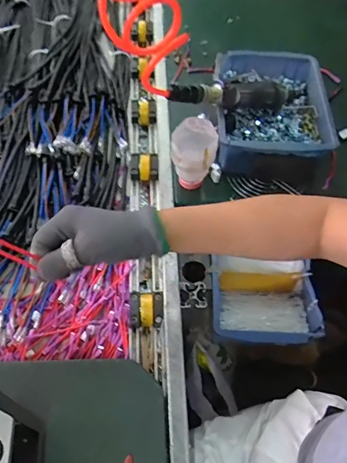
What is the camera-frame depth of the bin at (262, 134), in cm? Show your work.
Edge pixels: (277, 52), (277, 180)
Physical span across the view ≈ 22.2 cm
Span in the image = 180 − 52 = 128 px
Focal length ≈ 400 px
Distance = focal length × physical span / span in the image = 400 × 22.2 / 128 = 69.4 cm
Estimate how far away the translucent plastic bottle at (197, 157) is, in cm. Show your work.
Edge pixels: (194, 116), (194, 190)
Physical span across the view ≈ 11.5 cm
Span in the image = 190 − 116 = 74 px
Distance = focal length × physical span / span in the image = 400 × 11.5 / 74 = 62.2 cm
